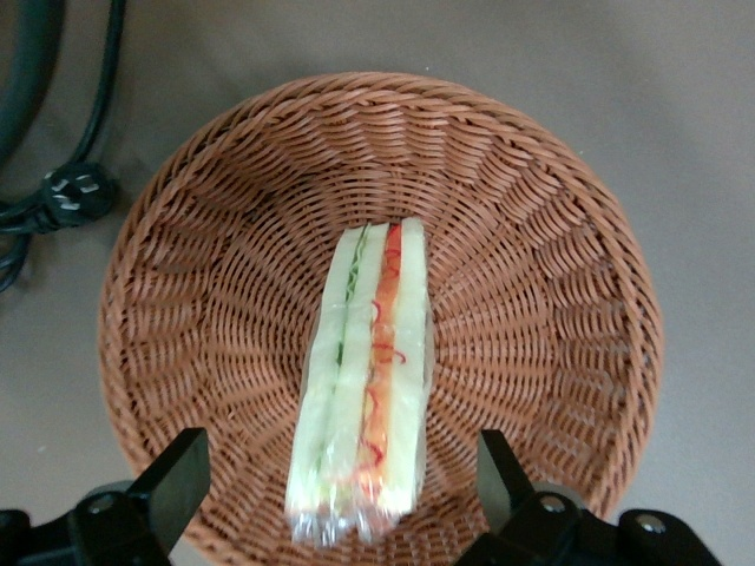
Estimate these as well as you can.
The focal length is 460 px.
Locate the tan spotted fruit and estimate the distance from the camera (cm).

No tan spotted fruit visible.

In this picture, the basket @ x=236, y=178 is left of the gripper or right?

Left.

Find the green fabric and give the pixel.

Not in frame.

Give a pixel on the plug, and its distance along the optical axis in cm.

x=64, y=195, 26.6 centimetres

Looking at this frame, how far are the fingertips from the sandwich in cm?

3.1 centimetres.

